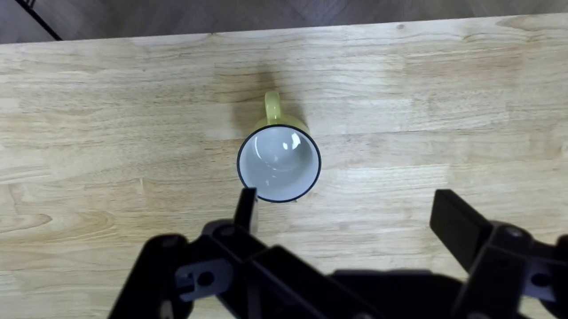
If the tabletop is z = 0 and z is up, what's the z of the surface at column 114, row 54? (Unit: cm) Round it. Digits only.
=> 0
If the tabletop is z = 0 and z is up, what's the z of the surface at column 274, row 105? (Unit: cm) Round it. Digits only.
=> 7
